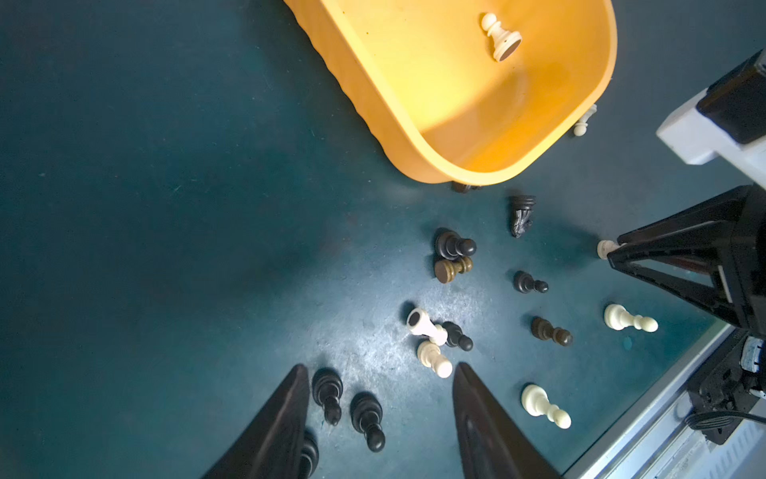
Q: Along the approach direction, how far is the black pawn at 456,338 past the fingertips?
A: 3.0 inches
Q: How far apart sideways are the gripper tips and the dark pawn at 365,406, and in what direction?
A: Left: 0.4 inches
Q: Measure how far the dark pawn at 365,406 sits above or below the gripper's centerline in the wrist view.
A: Down: 3.3 inches
Q: Relative to where the hand is now, is the black pawn at 456,338 left or right?
A: Right
